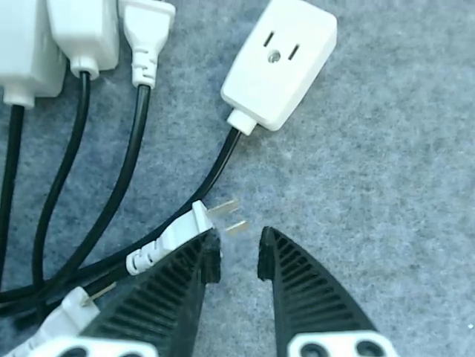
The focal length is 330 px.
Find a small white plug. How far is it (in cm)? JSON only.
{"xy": [280, 59], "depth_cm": 13.0}
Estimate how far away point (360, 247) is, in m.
0.143
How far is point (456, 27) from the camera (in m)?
0.155
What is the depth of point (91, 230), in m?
0.131
